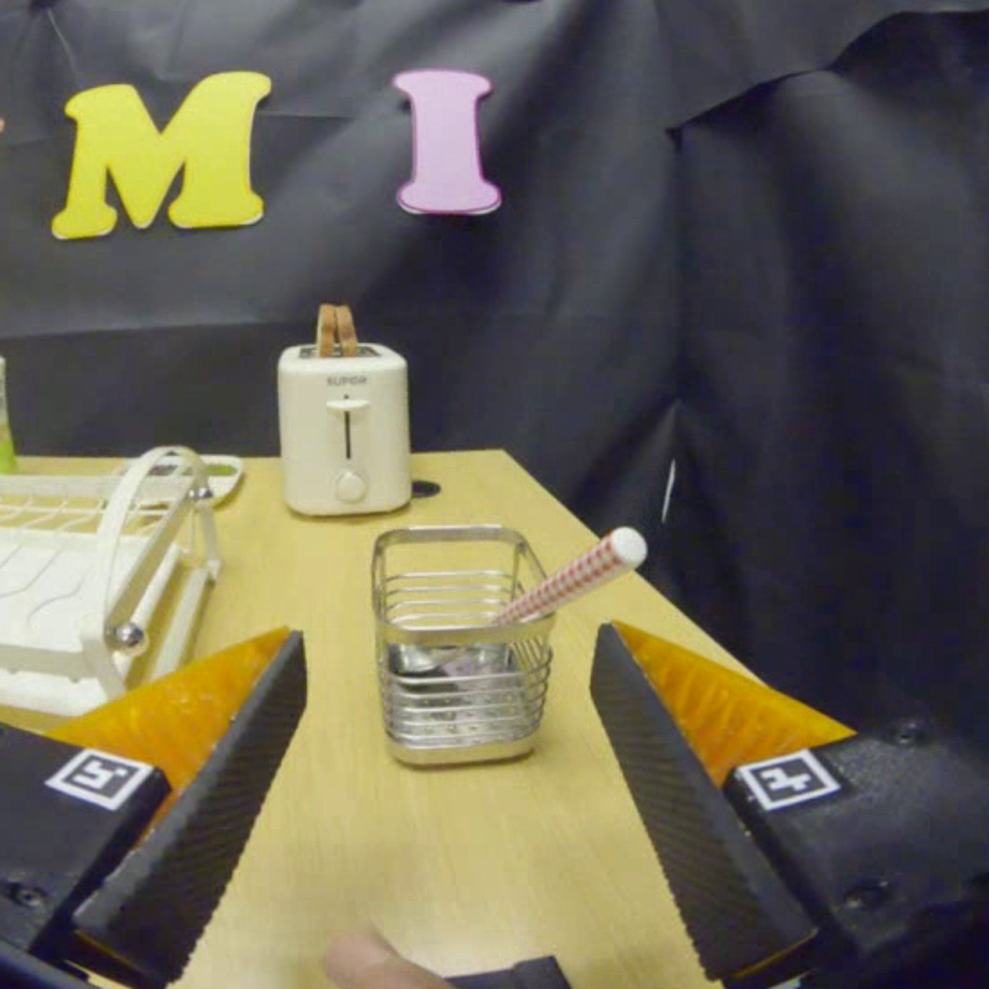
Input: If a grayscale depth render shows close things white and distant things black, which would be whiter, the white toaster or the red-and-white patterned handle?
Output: the red-and-white patterned handle
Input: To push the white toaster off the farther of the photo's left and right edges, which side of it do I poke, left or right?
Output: left
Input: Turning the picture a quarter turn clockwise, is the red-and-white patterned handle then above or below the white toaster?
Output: below
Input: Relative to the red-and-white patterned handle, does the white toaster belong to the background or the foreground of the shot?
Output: the background
